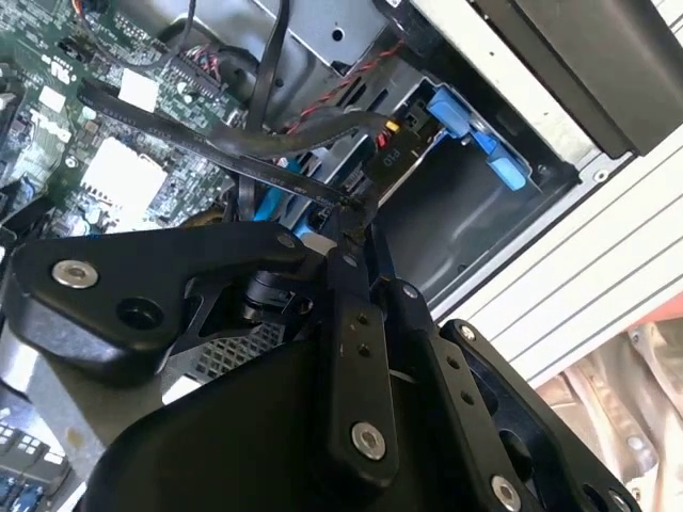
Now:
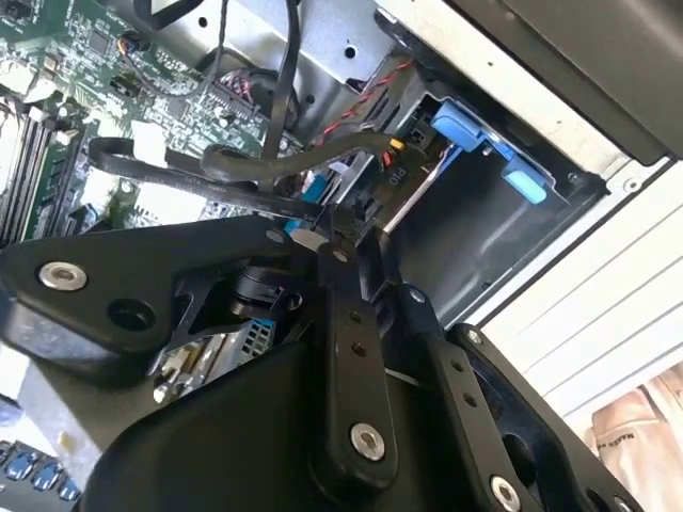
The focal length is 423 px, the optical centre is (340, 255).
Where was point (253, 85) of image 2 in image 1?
[221, 62]
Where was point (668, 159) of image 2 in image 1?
[631, 154]
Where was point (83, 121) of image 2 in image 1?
[21, 84]
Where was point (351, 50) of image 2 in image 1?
[339, 33]
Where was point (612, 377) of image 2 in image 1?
[542, 362]
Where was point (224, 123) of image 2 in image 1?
[188, 99]
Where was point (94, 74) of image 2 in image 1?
[38, 32]
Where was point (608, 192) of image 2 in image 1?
[580, 181]
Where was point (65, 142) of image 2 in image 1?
[1, 106]
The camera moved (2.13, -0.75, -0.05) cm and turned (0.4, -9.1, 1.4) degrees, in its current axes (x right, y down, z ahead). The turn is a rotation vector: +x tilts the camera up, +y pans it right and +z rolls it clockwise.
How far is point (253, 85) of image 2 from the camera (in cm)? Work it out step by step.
Match in image 1: (221, 62)
Lens distortion: small
With the camera's turn undone = (221, 62) rotated by (-0.4, 9.1, -1.4) degrees = (287, 74)
Shift in x = 287 - 253 = 34 px
Pixels from centre = 287 - 340 = -53 px
Depth = (focal length * move right - pixels from centre * move ahead) / shift = (423 * 2.13 - (-53) * (-0.05)) / 34 = (900.99 - 2.65) / 34 = 898.34 / 34 = 26.4 cm
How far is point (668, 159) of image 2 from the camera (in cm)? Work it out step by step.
Match in image 1: (631, 154)
Lens distortion: small
With the camera's turn undone = (631, 154) rotated by (-0.4, 9.1, -1.4) degrees = (739, 135)
Shift in x = 739 - 668 = 71 px
Pixels from centre = 739 - 340 = 399 px
Depth = (focal length * move right - pixels from centre * move ahead) / shift = (423 * 2.13 - 399 * (-0.05)) / 71 = (900.99 - (-19.95)) / 71 = 920.94 / 71 = 13.0 cm
